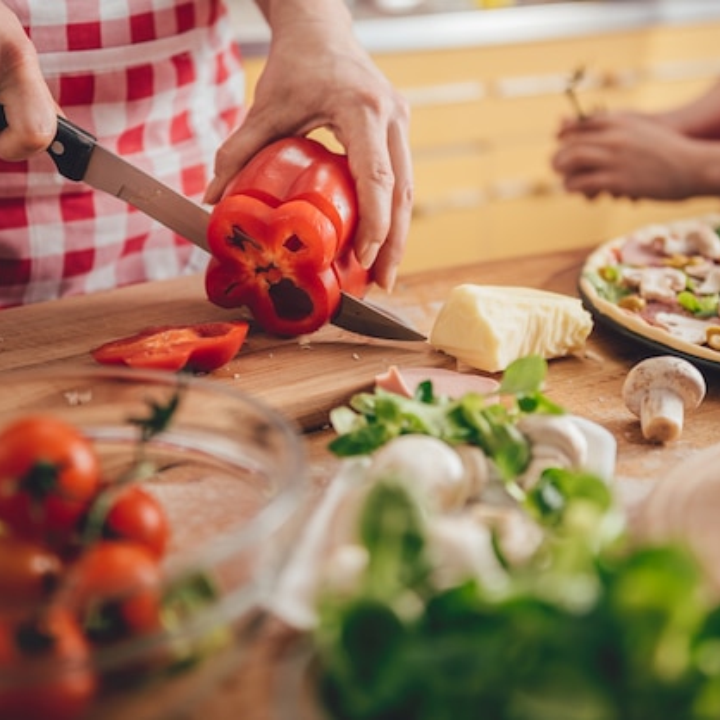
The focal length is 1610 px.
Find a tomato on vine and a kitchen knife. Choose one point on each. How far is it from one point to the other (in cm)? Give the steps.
Tomato on vine: at (40, 477), depth ≈ 54.7 cm
Kitchen knife: at (178, 212), depth ≈ 80.0 cm
Difference in the image plane ≈ 11.5 cm
Depth difference = 80.0 - 54.7 = 25.3 cm
Distance = sqrt(difference in the image plane^2 + depth difference^2) = sqrt(11.5^2 + 25.3^2) = 27.8 cm
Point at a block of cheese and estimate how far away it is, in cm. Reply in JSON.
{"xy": [508, 326], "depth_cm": 75.1}
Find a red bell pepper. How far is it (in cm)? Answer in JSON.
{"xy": [286, 238], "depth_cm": 77.3}
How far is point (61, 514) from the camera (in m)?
0.553
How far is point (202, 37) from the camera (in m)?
0.923
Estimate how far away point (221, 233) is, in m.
0.785
